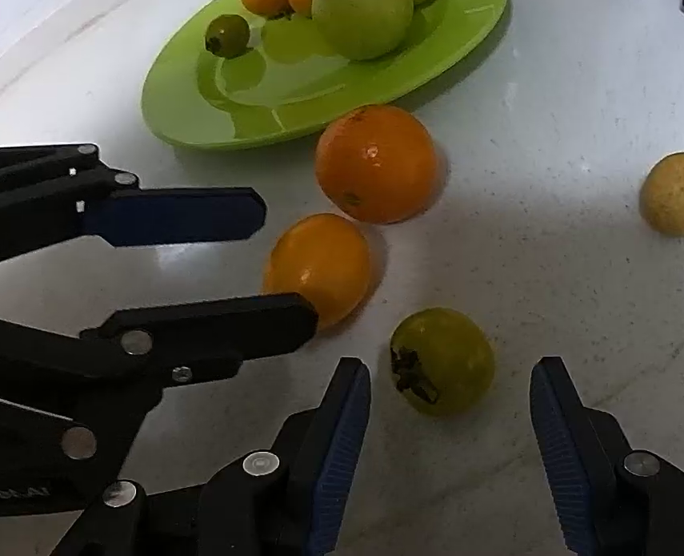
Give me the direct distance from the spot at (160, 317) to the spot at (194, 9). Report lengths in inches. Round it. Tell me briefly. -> Straight line: 14 inches.
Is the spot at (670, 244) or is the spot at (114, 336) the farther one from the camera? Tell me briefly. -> The spot at (670, 244), I'd say.
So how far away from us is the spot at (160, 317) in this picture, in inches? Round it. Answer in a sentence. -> The spot at (160, 317) sits about 4 inches away.
